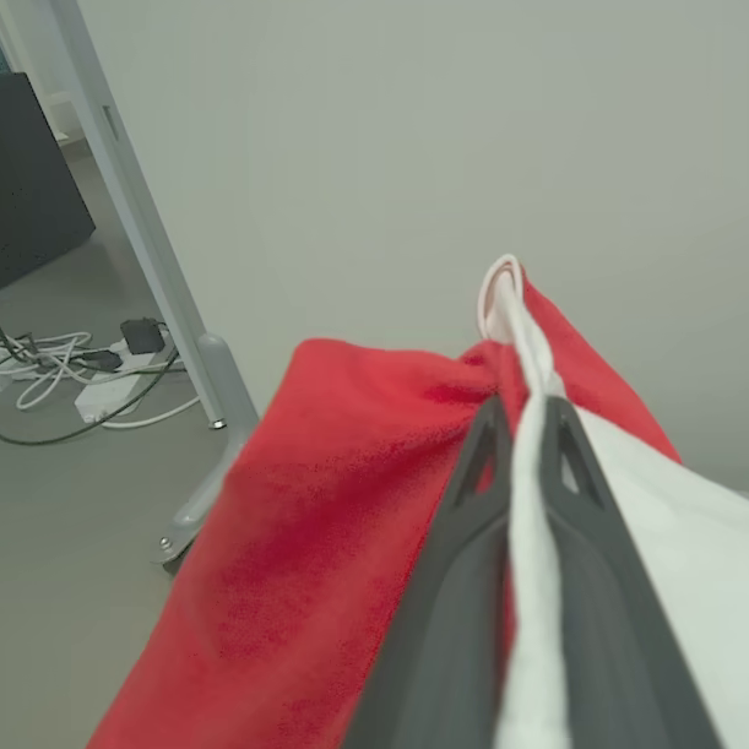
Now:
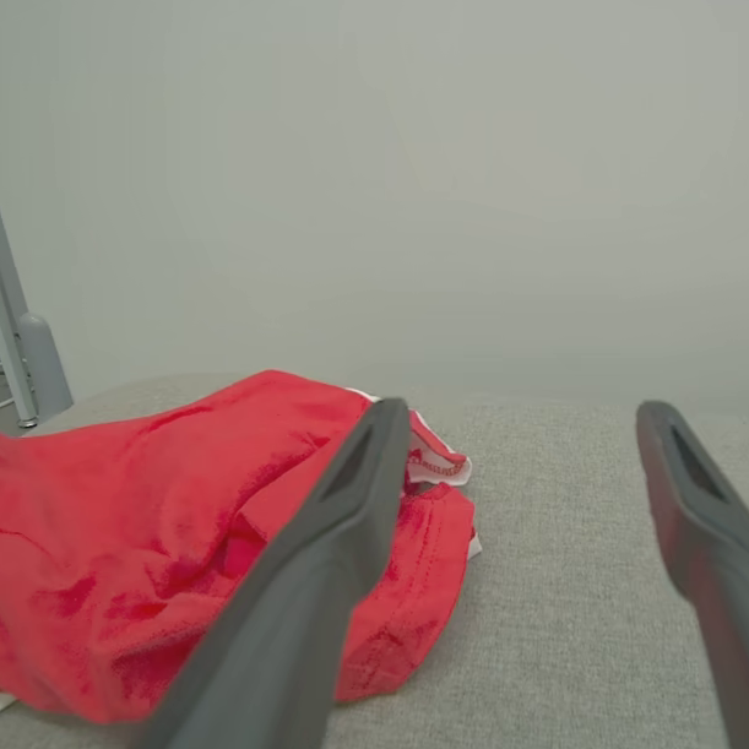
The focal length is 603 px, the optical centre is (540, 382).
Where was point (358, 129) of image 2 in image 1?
[561, 107]
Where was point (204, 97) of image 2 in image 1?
[370, 84]
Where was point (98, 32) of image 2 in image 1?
[244, 17]
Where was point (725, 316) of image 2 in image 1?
out of view
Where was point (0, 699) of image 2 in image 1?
out of view
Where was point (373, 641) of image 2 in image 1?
out of view
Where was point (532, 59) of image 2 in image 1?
out of view
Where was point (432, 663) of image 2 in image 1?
out of view
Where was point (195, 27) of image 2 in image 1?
out of view
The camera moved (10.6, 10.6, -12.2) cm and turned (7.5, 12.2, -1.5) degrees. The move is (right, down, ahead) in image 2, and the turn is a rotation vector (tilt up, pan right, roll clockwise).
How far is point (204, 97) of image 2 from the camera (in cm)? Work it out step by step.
Same point in image 1: (370, 84)
Lens distortion: too large to triangulate
Depth by eye ≈ 61.8 cm
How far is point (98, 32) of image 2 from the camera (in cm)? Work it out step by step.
Same point in image 1: (244, 17)
Lens distortion: too large to triangulate
Depth by eye ≈ 59.6 cm
